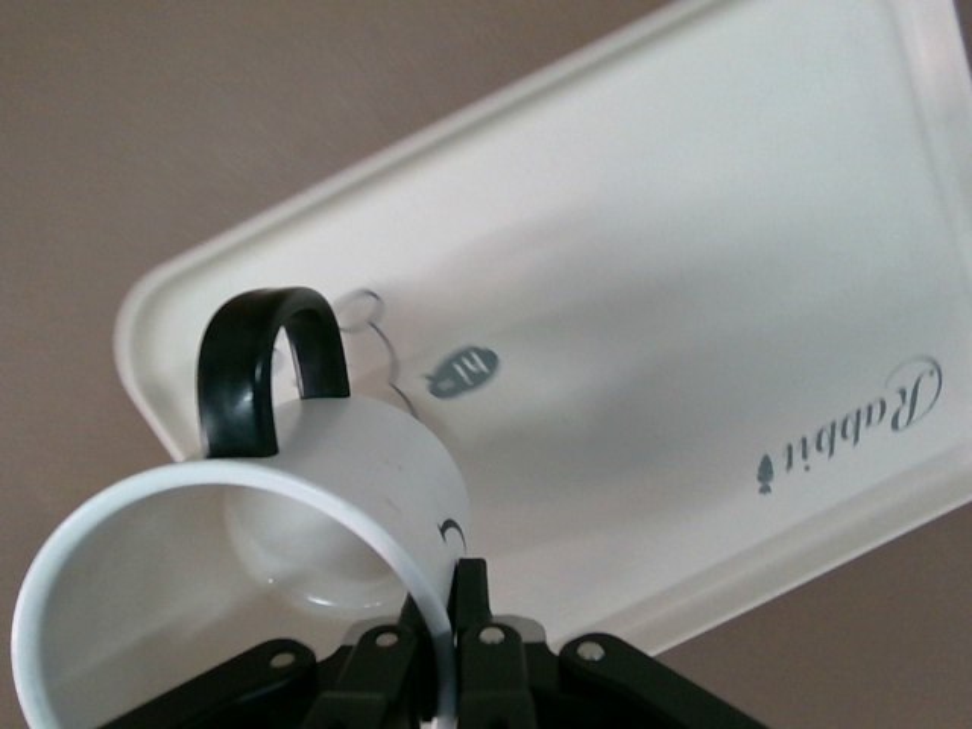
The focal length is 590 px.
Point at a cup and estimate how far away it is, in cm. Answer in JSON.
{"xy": [207, 568], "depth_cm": 16.4}
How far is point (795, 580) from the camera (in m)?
0.251
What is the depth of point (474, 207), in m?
0.208
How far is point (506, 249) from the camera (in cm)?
21.2
